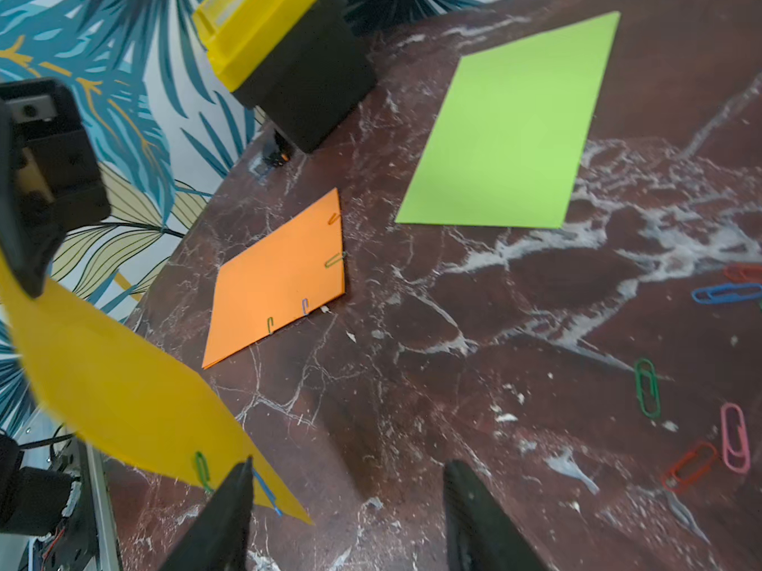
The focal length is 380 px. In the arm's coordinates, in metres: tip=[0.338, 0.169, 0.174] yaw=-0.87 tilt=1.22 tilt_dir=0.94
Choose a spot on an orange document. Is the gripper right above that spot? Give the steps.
Orange document: at (277, 283)
Where the gripper would land: (515, 544)
Offset right in the picture ≈ -0.206 m
Offset up in the picture ≈ 0.243 m
Picture right, in the arm's axes = (cos(yaw), sin(yaw)) = (cos(-0.87), sin(-0.87)) = (0.645, -0.764)
Picture up, in the arm's axes = (-sin(yaw), cos(yaw)) = (0.764, 0.645)
Move = offset right × picture right + offset up × picture up = -0.206 × (0.645, -0.764) + 0.243 × (0.764, 0.645) = (0.053, 0.314) m
Target = tip + move = (0.338, 0.169) + (0.053, 0.314) = (0.391, 0.483) m
Length of the move = √(0.053² + 0.314²) = 0.318 m
Lined up (within 0.02 m)? 0.318 ≥ 0.02, so no
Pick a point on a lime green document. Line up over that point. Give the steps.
Lime green document: at (511, 125)
Where the gripper would land: (515, 544)
Offset right in the picture ≈ 0.076 m
Offset up in the picture ≈ 0.290 m
Picture right, in the arm's axes = (cos(yaw), sin(yaw)) = (cos(-0.87), sin(-0.87)) = (0.645, -0.764)
Picture up, in the arm's axes = (-sin(yaw), cos(yaw)) = (0.764, 0.645)
Move = offset right × picture right + offset up × picture up = 0.076 × (0.645, -0.764) + 0.290 × (0.764, 0.645) = (0.271, 0.129) m
Target = tip + move = (0.338, 0.169) + (0.271, 0.129) = (0.609, 0.298) m
Length of the move = √(0.271² + 0.129²) = 0.300 m
Lined up before the move (within 0.02 m)? 0.300 ≥ 0.02, so no
